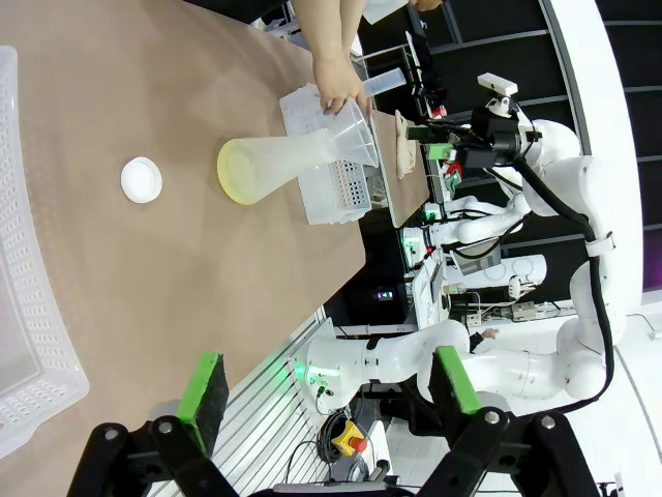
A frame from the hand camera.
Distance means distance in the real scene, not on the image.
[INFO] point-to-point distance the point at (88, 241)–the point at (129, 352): 0.13 m.
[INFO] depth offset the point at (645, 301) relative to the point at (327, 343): 3.07 m.
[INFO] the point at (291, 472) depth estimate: 0.80 m.
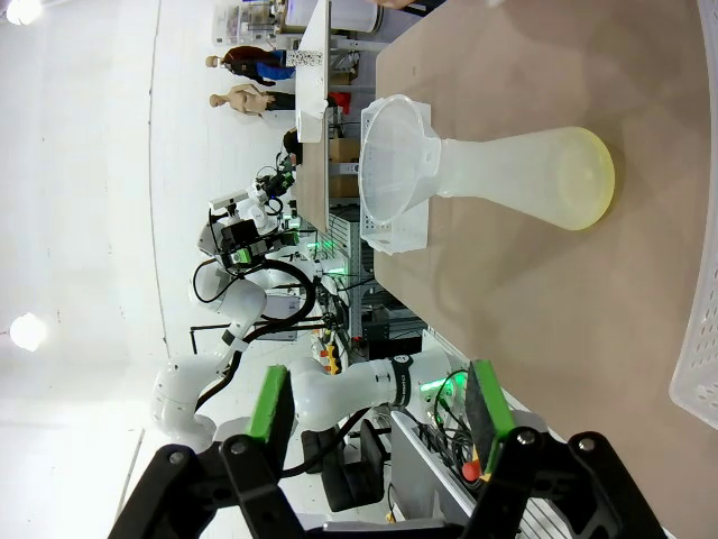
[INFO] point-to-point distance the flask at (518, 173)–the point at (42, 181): 5.62 m.
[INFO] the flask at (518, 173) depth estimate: 0.31 m.
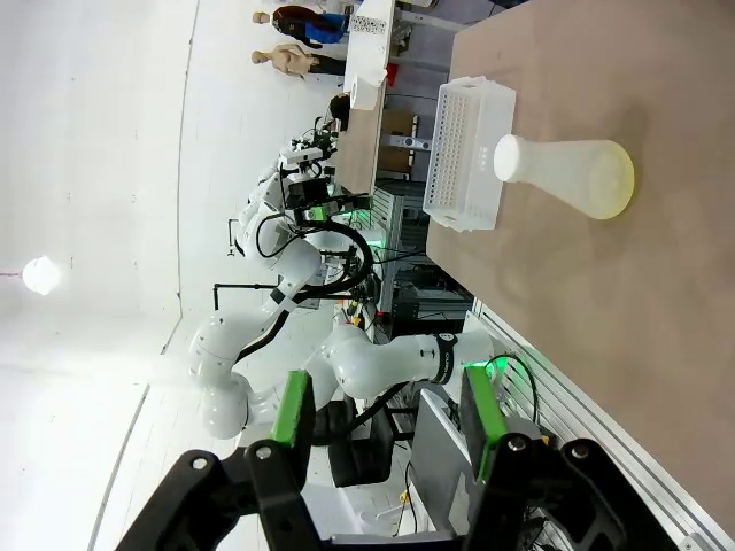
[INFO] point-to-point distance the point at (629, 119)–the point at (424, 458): 1.12 m.
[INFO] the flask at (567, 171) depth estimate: 0.41 m.
